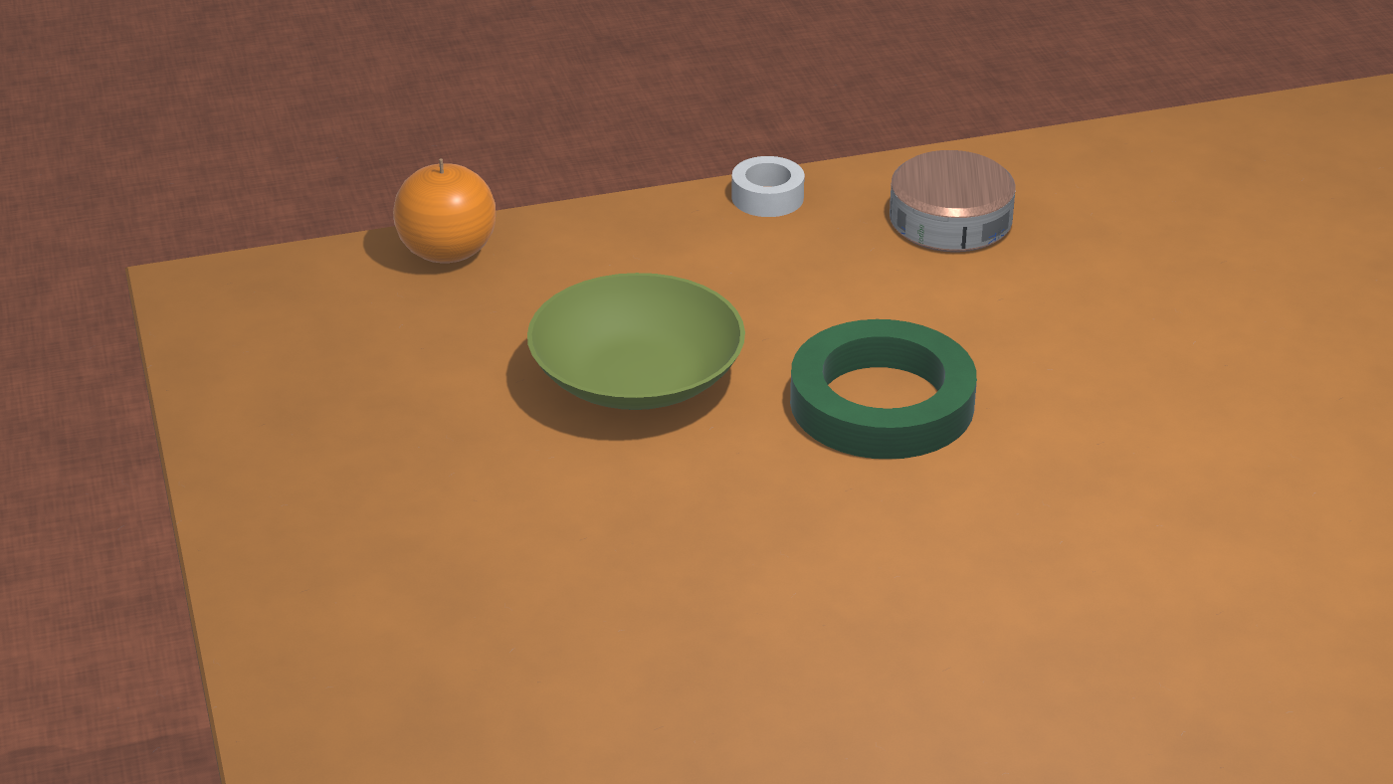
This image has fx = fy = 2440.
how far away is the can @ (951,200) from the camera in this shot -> 1.65 m.
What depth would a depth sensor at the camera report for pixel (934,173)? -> 1.68 m.
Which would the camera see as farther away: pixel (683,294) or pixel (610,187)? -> Pixel (610,187).
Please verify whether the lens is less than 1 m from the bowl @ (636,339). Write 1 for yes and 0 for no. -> 0
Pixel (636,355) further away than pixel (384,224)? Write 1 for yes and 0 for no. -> 0
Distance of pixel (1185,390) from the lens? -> 1.53 m.
